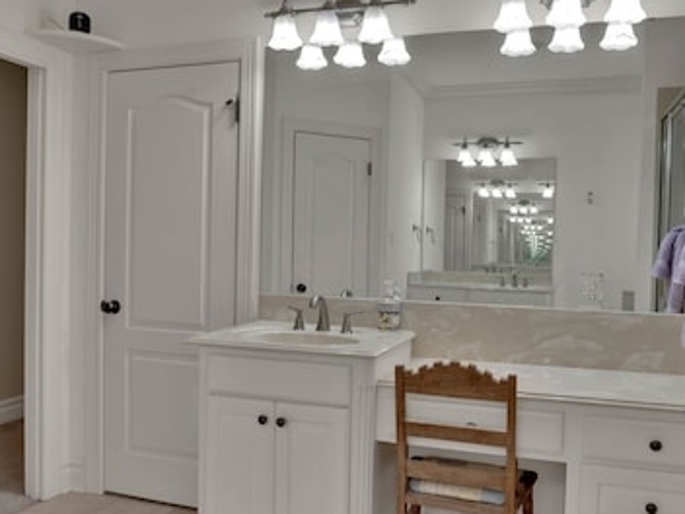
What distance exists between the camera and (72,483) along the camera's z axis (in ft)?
10.9

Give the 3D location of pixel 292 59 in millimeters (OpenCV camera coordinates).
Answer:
(-218, -880, 2960)

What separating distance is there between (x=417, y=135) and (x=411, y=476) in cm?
141

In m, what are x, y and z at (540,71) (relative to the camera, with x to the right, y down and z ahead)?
(0.79, -0.74, 2.61)

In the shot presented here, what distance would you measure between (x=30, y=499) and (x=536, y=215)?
2.69 metres

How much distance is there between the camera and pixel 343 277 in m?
2.89

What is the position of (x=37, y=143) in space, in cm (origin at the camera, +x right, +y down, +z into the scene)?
(-142, -53, 312)

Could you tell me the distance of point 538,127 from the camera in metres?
2.63

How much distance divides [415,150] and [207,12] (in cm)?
116

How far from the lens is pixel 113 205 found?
3204 millimetres

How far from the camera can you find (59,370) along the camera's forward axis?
3.23 metres

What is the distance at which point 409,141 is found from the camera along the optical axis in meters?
2.82

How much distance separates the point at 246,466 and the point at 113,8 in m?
2.24

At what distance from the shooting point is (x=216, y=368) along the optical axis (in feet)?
7.99

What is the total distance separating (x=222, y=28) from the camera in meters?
3.01

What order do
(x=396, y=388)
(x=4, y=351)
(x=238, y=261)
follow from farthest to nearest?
1. (x=4, y=351)
2. (x=238, y=261)
3. (x=396, y=388)

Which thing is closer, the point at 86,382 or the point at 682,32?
the point at 682,32

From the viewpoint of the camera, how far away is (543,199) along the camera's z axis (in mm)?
2642

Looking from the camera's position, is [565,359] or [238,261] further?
[238,261]

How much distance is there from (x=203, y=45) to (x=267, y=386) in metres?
1.62

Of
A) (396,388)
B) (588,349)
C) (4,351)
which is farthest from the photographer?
(4,351)

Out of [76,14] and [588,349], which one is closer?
[588,349]

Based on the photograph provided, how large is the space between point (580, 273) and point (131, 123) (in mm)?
2145
